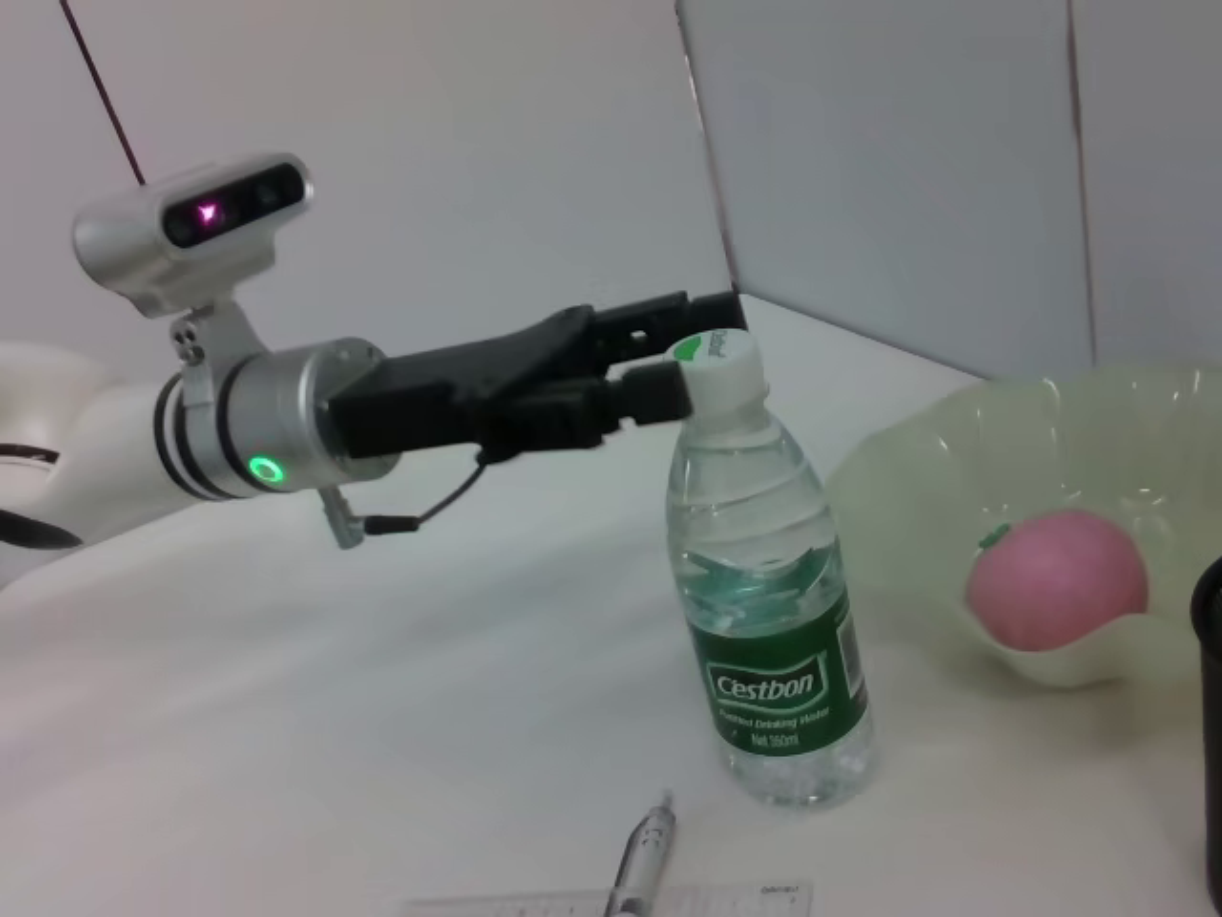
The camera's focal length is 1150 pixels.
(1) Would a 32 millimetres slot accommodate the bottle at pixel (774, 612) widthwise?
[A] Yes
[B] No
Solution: [B] No
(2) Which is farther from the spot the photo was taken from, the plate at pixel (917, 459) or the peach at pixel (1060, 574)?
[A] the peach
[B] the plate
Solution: [B] the plate
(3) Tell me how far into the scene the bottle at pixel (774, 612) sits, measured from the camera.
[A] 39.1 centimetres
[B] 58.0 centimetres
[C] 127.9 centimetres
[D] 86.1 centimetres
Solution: [A] 39.1 centimetres
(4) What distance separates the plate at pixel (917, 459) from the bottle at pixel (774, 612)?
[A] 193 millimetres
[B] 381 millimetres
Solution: [A] 193 millimetres
